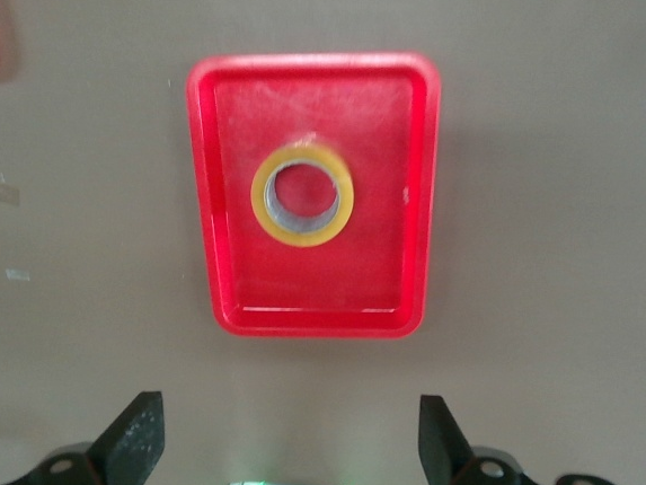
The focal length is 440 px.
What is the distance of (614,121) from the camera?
0.47m

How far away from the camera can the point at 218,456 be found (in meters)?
0.68

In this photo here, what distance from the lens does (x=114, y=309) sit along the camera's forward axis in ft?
1.96

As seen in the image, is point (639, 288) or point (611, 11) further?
point (639, 288)

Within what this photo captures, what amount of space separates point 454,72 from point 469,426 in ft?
1.60

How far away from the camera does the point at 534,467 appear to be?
0.66 m

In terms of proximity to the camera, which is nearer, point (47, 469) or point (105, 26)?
point (47, 469)

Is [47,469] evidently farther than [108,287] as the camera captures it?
No

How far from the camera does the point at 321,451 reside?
0.67 metres

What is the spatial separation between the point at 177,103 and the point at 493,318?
0.47 metres

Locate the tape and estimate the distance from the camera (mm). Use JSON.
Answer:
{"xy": [301, 196], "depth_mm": 524}

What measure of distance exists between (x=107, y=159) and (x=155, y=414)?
455 mm

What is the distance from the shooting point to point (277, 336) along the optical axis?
0.56m

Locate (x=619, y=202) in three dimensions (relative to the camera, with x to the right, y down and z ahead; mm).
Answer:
(347, -47, 506)

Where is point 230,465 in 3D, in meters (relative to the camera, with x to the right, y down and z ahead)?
(-0.147, 0.355, 0.689)

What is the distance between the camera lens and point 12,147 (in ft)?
1.72

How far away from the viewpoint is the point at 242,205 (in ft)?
1.75

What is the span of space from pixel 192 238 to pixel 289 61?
0.805 ft

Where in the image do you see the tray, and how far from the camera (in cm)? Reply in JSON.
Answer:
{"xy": [221, 201], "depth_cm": 52.3}
